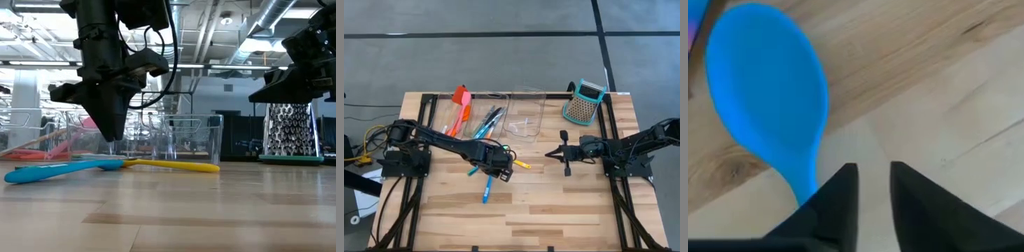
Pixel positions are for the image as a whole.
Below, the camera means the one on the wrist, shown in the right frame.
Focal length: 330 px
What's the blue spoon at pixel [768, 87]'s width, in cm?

4.3 cm

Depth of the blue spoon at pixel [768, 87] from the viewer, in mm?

123 mm

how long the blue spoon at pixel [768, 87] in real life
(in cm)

7.2 cm

